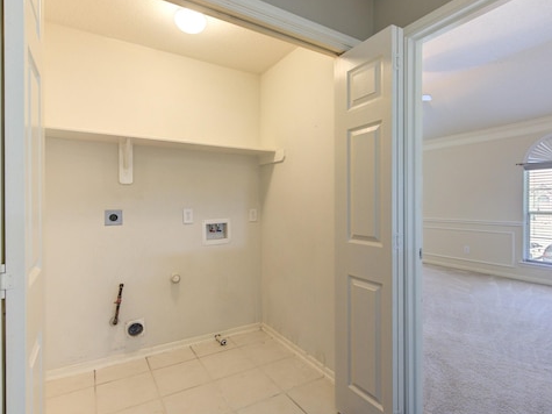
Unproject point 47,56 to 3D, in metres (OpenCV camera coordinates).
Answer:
(-1.64, -1.08, 2.02)

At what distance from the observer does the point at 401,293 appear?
1504 millimetres

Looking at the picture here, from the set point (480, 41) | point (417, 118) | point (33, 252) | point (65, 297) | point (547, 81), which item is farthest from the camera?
point (547, 81)

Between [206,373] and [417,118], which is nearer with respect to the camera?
[417,118]

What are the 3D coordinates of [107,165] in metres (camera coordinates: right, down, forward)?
(-1.31, -0.32, 2.20)

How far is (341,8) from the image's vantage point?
5.40 ft

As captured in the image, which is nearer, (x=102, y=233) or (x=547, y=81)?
(x=102, y=233)

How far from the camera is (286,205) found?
2.56 meters

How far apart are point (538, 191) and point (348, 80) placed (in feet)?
15.7

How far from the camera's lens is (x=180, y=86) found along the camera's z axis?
2.50m

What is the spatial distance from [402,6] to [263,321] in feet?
8.86

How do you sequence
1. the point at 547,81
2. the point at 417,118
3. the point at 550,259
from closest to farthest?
the point at 417,118 → the point at 547,81 → the point at 550,259

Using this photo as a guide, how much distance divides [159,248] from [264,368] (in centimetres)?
127

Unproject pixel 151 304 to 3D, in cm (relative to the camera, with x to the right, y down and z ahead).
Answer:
(-104, 81, 239)

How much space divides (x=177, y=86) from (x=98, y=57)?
1.97 ft

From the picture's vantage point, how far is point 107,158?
2.20 metres

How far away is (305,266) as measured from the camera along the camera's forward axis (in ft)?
7.78

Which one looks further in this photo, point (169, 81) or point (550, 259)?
point (550, 259)

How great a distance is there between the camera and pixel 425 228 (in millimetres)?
6206

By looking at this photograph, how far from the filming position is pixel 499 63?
3.27m

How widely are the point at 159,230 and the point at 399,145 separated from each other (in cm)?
193

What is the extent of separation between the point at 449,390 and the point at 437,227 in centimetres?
458

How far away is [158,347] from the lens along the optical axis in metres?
2.41
